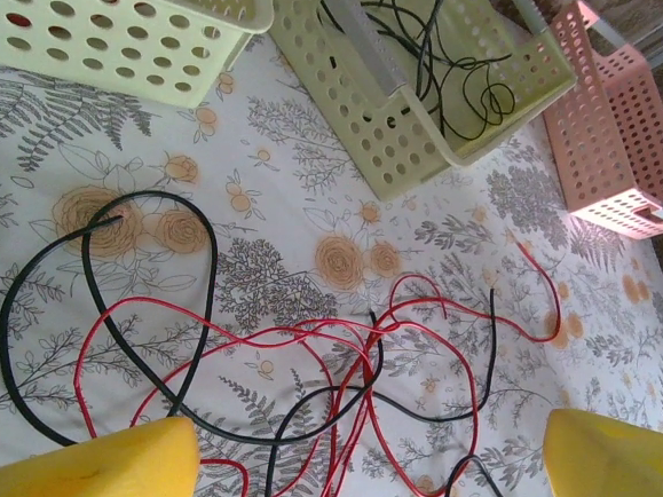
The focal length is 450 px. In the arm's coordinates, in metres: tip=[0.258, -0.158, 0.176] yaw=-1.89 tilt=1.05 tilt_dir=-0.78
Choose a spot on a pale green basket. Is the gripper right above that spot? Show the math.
Pale green basket: at (160, 48)
Where the gripper would land: (167, 461)
Gap right in the image ~ -0.049 m
Gap up in the image ~ 0.188 m
Image right, in the arm's axes = (cos(yaw), sin(yaw)) = (cos(-1.89), sin(-1.89)) = (-0.314, -0.949)
Image up, in the arm's axes = (-sin(yaw), cos(yaw)) = (0.949, -0.314)
Move = gap right * image right + gap up * image up = -0.049 * (-0.314, -0.949) + 0.188 * (0.949, -0.314) = (0.194, -0.013) m
Goal = tip + move = (0.258, -0.158) + (0.194, -0.013) = (0.452, -0.171) m
Length of the move = sqrt(0.194**2 + (-0.013)**2) = 0.194 m
Lined up (within 0.02 m)? 0.194 >= 0.02, so no
